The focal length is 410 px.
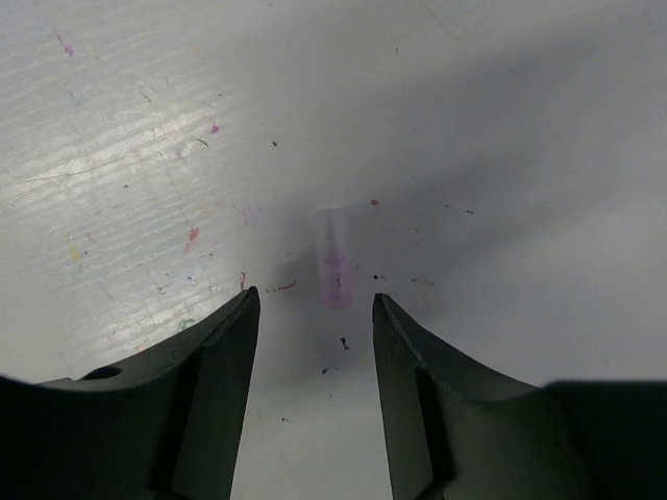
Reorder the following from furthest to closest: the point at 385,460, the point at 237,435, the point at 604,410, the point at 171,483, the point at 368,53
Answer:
the point at 385,460 > the point at 368,53 > the point at 237,435 > the point at 171,483 > the point at 604,410

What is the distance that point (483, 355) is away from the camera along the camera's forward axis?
7.26 inches

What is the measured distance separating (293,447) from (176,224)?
115 millimetres

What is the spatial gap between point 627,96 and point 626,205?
0.04 meters

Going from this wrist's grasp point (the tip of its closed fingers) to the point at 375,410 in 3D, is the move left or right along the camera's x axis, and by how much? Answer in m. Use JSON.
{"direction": "right", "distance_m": 0.026}

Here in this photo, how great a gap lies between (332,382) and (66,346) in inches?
4.48

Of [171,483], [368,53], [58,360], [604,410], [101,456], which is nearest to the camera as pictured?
[604,410]

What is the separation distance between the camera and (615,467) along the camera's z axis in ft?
0.10

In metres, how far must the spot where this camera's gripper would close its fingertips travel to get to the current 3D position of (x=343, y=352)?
0.04

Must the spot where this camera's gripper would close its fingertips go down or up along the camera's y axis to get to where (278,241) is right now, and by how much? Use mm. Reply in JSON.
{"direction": "up", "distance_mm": 22}

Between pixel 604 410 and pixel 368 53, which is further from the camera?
pixel 368 53

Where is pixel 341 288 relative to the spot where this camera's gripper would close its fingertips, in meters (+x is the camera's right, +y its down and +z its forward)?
(0.010, -0.003, 0.021)

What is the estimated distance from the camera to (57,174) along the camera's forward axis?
0.15 m

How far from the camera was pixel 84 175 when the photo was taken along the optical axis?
0.494 ft

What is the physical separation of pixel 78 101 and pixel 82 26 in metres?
0.03

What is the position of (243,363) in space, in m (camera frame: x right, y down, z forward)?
(-0.027, 0.033, 0.124)

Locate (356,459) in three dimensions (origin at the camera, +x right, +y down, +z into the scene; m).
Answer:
(0.012, 0.100, 0.195)

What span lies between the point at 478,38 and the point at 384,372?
4.85 inches

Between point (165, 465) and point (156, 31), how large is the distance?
0.448 ft

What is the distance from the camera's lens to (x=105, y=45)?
0.457ft

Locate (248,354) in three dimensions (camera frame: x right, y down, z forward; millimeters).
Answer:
(-27, 33, 131)

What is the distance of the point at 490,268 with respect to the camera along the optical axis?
17.3 cm

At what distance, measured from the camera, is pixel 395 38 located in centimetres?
14.6

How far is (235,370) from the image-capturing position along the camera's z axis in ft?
0.37

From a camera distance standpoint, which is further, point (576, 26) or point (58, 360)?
point (58, 360)

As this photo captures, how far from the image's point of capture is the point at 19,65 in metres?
0.14

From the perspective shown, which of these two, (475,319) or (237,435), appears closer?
(237,435)
